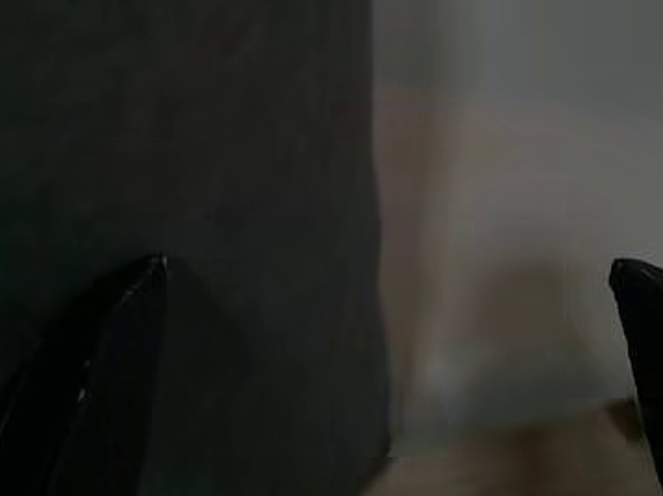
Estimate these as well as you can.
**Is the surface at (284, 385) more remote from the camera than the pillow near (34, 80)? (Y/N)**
Y

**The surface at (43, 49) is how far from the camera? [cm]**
9.2 centimetres

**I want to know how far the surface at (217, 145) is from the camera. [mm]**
123 millimetres

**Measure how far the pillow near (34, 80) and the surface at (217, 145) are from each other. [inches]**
1.4 inches

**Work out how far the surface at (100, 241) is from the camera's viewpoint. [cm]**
10.0 centimetres

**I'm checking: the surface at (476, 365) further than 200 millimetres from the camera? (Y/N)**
Y

